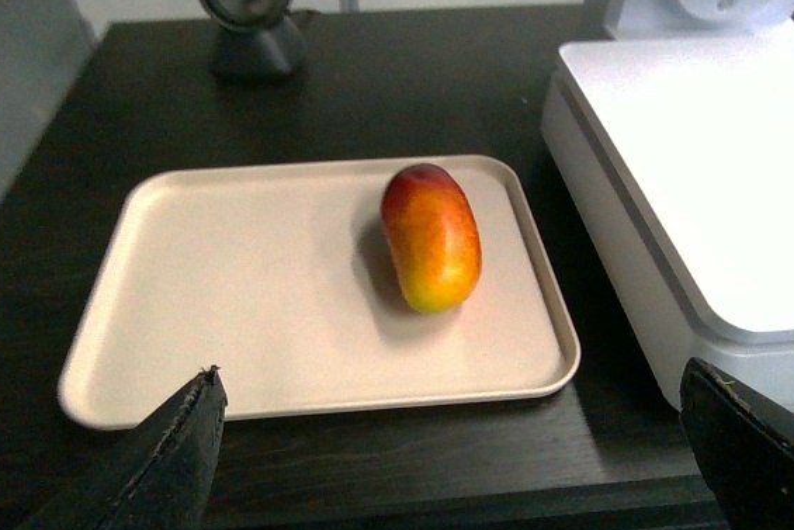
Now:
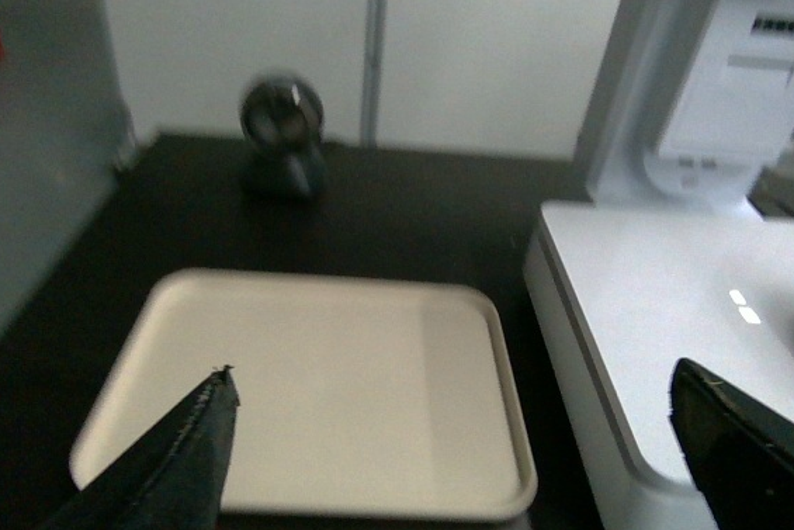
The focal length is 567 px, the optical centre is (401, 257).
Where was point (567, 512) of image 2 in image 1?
[617, 380]
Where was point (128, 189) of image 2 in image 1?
[82, 93]
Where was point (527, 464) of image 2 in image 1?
[568, 336]
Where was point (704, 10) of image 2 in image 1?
out of view
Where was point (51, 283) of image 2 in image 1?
[14, 203]
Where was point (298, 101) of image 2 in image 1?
out of view
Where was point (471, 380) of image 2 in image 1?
[495, 252]
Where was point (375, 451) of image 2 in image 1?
[398, 340]
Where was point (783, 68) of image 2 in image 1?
out of view
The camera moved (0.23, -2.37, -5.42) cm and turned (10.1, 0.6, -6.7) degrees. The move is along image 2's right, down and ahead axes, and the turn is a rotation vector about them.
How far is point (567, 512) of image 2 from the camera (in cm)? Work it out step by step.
Same point in image 1: (617, 380)
Lens distortion: small
Without the rotation = (617, 380) rotated by (-10.1, -0.6, 6.7) degrees = (600, 515)
Disparity in x = 600 - 567 = 33 px
Pixels from centre = 600 - 401 = 199 px
Depth = (focal length × move right - pixels from centre × move ahead) / disparity = (567 × 0.23 - 199 × (-5.42)) / 33 = (130.41 - (-1078.58)) / 33 = 1208.99 / 33 = 36.6 cm
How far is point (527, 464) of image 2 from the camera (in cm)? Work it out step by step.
Same point in image 1: (568, 336)
Lens distortion: small
Without the rotation = (568, 336) rotated by (-10.1, -0.6, 6.7) degrees = (552, 461)
Disparity in x = 552 - 527 = 25 px
Pixels from centre = 552 - 401 = 151 px
Depth = (focal length × move right - pixels from centre × move ahead) / disparity = (567 × 0.23 - 151 × (-5.42)) / 25 = (130.41 - (-818.42)) / 25 = 948.83 / 25 = 38.0 cm
